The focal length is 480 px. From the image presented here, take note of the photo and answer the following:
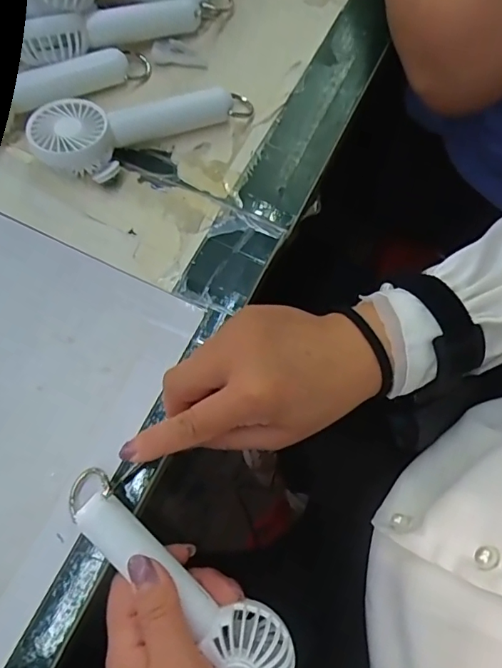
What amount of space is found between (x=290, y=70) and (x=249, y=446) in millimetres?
309

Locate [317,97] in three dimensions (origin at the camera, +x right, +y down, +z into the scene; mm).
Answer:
(54, -191, 391)

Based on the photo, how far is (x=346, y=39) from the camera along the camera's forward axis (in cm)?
41.3

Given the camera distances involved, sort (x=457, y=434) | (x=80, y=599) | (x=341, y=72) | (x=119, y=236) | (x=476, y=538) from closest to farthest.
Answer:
(x=476, y=538), (x=80, y=599), (x=457, y=434), (x=119, y=236), (x=341, y=72)

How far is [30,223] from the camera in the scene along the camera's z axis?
350 millimetres

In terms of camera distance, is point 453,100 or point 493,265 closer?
point 493,265

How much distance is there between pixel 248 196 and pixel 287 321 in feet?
0.42

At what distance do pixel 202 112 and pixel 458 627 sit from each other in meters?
0.36

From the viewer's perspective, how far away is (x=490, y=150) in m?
0.45

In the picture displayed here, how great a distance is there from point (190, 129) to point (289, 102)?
0.08 metres

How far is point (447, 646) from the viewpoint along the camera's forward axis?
195 mm

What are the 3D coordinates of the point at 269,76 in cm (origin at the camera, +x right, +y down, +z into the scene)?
(1.5, -21.0, 39.6)

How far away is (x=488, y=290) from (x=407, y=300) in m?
0.05

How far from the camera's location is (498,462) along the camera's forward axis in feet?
0.73

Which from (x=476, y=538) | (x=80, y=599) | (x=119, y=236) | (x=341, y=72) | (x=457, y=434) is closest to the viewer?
(x=476, y=538)

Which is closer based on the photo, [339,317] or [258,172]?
[339,317]

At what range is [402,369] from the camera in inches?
10.84

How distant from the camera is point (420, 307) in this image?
28.4cm

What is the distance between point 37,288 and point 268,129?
0.21 m

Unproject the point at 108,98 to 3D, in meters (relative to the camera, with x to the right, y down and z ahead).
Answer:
(-0.114, -0.189, 0.389)

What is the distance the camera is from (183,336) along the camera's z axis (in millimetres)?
324

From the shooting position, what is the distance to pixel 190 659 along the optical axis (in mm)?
228
